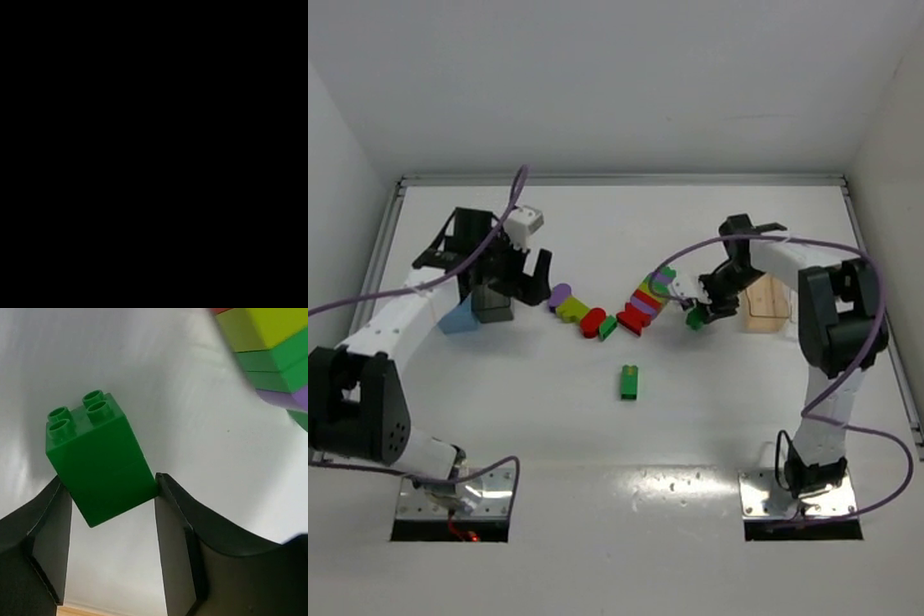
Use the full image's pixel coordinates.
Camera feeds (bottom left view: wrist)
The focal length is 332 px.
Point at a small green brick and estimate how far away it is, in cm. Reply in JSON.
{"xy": [96, 449], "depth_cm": 12.1}
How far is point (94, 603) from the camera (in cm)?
19.7
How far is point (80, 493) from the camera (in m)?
0.127
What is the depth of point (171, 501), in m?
0.115
